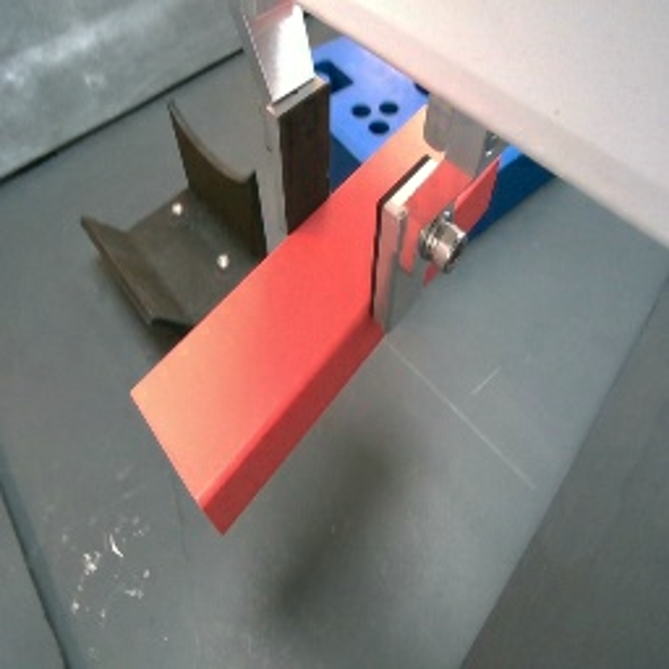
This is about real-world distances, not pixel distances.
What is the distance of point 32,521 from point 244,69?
44.8cm

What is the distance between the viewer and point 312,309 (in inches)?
5.33

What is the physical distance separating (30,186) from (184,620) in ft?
1.269

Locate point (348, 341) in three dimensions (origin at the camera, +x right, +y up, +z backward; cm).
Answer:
(0.7, -0.2, -13.4)

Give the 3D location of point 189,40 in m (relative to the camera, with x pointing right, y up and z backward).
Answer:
(-0.174, 0.280, -0.512)

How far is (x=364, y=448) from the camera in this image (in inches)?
10.86

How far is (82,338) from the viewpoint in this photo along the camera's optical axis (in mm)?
328

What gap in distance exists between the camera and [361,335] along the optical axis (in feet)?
0.454

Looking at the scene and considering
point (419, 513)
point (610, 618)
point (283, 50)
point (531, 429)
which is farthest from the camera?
point (531, 429)

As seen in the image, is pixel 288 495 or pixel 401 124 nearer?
pixel 288 495

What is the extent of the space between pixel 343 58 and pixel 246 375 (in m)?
0.380

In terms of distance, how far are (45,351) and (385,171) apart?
0.992 ft

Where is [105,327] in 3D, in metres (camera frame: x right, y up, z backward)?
(-0.181, 0.004, -0.332)

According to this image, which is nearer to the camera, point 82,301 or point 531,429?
point 531,429

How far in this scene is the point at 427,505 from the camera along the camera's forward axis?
0.256 m

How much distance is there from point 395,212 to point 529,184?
0.333 metres

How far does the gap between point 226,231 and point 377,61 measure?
0.689 feet

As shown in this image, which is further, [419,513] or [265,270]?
[419,513]

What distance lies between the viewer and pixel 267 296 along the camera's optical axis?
0.139 metres

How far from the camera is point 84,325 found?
0.335m

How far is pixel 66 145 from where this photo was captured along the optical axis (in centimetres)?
45.7

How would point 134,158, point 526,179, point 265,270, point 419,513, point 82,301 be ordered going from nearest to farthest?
point 265,270 < point 419,513 < point 82,301 < point 526,179 < point 134,158

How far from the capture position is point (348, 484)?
0.868ft
